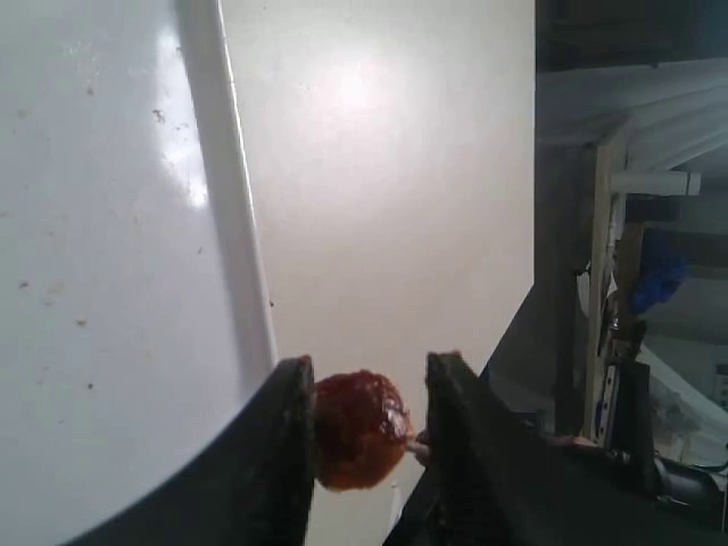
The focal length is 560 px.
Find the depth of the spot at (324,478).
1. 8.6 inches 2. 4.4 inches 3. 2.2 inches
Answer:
2
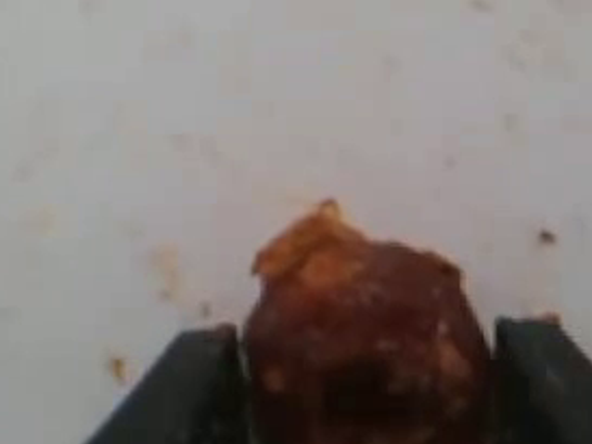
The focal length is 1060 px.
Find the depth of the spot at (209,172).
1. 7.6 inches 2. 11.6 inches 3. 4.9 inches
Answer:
3
